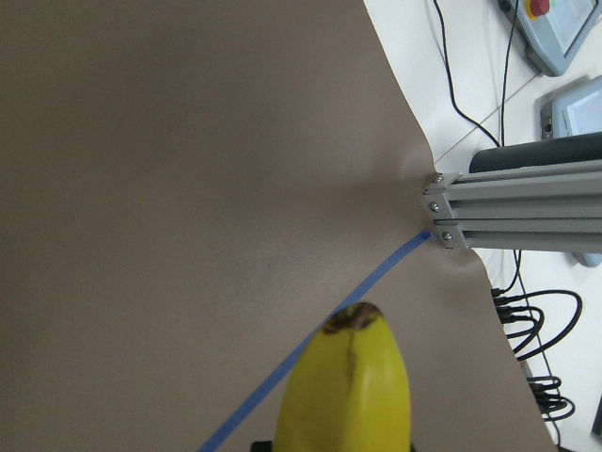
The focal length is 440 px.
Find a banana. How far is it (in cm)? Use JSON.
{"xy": [345, 402], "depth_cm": 12.4}
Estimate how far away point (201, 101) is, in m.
0.295
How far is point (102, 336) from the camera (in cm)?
25.9
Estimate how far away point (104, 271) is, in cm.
26.1
